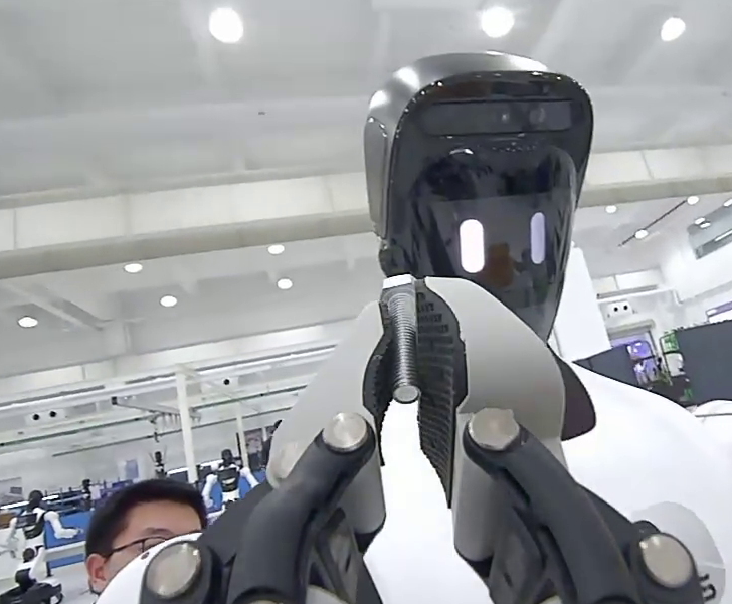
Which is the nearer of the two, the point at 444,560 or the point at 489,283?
the point at 444,560

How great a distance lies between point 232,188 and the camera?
505.3 centimetres

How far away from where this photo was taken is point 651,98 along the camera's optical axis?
4.737 meters

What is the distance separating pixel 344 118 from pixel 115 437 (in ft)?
17.072

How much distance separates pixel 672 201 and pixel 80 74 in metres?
6.403

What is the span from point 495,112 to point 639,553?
0.295 meters

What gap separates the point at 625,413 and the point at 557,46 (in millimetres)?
4686

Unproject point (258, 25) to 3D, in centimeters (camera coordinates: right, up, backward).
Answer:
(-79.8, 201.8, -371.5)

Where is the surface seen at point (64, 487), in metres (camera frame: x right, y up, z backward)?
(-3.802, -2.358, -6.618)

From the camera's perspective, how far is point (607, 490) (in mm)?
265

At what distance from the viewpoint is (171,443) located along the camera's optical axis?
682.3 centimetres

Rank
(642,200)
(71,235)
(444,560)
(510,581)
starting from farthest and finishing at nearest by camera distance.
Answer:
(642,200) → (71,235) → (444,560) → (510,581)

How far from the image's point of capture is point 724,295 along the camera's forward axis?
18.434 feet

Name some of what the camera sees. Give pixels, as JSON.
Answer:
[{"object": "threaded bolt", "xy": [403, 348]}]

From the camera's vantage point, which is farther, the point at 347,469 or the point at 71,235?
the point at 71,235

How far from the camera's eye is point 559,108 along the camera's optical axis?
31.4cm

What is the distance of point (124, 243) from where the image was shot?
486.6cm

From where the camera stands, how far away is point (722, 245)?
228.17 inches
